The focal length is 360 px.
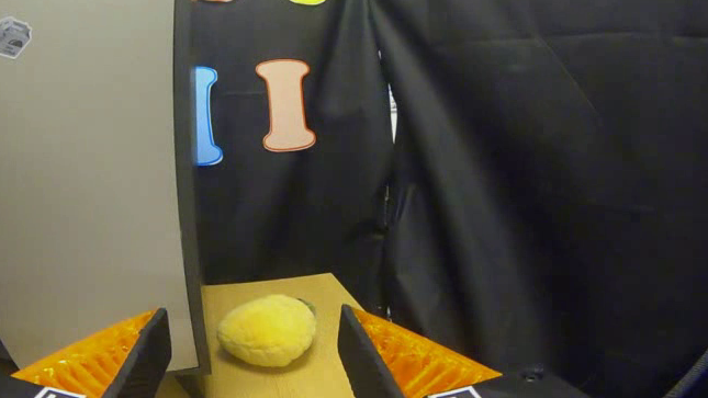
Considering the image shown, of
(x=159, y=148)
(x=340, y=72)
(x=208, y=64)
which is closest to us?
(x=159, y=148)

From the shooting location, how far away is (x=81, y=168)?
0.768 ft

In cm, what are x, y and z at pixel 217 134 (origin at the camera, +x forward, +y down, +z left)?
(88.7, -20.0, 36.6)

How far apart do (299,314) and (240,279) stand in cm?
46.1

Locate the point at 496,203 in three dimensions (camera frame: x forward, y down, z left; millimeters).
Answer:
(773, 18, -336)

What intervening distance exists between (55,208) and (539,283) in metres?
0.83

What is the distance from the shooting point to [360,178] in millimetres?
1077

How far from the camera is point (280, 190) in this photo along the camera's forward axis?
995mm

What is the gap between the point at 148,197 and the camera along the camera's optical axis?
27.5 centimetres

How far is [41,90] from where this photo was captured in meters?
0.19

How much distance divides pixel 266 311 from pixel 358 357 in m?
0.52

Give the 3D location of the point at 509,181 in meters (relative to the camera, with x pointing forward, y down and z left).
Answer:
(0.737, -0.035, -0.355)

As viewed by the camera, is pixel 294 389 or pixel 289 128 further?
pixel 289 128

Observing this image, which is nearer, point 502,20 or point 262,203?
point 502,20

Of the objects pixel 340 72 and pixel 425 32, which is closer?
pixel 425 32

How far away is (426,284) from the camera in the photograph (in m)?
0.96

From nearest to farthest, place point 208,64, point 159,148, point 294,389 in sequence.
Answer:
1. point 159,148
2. point 294,389
3. point 208,64

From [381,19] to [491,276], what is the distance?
0.90 meters

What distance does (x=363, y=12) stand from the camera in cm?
101.9

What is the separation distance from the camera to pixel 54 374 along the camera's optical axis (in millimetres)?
66

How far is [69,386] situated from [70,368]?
11 mm

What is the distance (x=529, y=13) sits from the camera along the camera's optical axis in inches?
23.42

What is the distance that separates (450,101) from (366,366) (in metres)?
0.84
